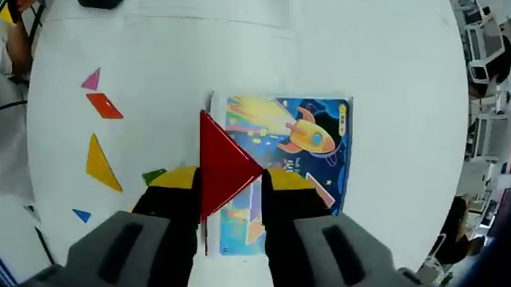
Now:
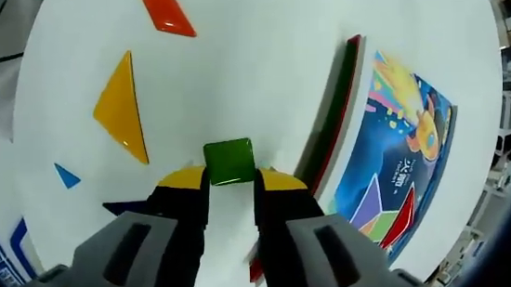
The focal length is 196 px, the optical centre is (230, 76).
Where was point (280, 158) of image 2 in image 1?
hidden
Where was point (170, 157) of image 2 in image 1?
[132, 185]
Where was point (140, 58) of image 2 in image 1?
[100, 135]
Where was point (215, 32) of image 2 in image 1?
[131, 113]
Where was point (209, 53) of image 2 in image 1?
[132, 125]
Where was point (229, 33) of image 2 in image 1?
[139, 112]
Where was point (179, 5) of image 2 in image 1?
[109, 100]
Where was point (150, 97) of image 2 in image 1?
[111, 155]
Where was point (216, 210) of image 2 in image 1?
hidden
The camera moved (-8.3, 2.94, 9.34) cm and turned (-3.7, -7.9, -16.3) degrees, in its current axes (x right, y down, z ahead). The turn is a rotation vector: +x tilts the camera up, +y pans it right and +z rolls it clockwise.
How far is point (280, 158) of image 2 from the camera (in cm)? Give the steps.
Same point in image 1: hidden, so can't triangulate
Depth ≈ 12.5 cm
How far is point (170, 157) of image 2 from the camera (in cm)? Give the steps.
Same point in image 1: (132, 185)
Lens distortion: too large to triangulate
Depth ≈ 12.5 cm
